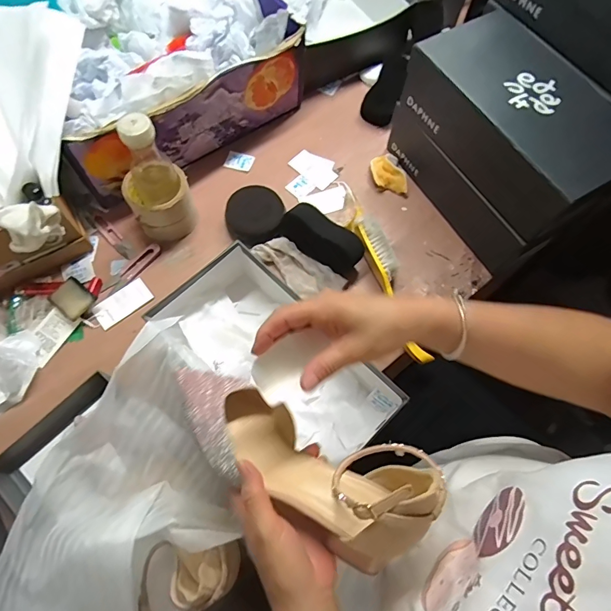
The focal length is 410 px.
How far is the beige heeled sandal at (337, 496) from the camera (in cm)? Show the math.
Edges: (225, 422), (444, 504)
True size ~ 20.0 cm
Size in pixels = sqrt((444 - 225)**2 + (504 - 422)**2) = 234 px
Distance = focal length * true size / size in pixels = 410 * 20.0 / 234 = 35.0 cm
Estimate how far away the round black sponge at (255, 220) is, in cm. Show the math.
Edges: (251, 185), (251, 247)
True size ~ 9.7 cm
Size in pixels = 247 - 185 = 62 px
Distance = focal length * true size / size in pixels = 410 * 9.7 / 62 = 64.1 cm
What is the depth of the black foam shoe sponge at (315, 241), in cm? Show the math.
Edges: (285, 213), (359, 262)
True size ~ 13.2 cm
Size in pixels = sqrt((359 - 285)**2 + (262 - 213)**2) = 89 px
Distance = focal length * true size / size in pixels = 410 * 13.2 / 89 = 60.8 cm
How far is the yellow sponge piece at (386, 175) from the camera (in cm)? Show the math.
Edges: (389, 153), (389, 191)
True size ~ 6.3 cm
Size in pixels = 191 - 153 = 38 px
Distance = focal length * true size / size in pixels = 410 * 6.3 / 38 = 68.0 cm
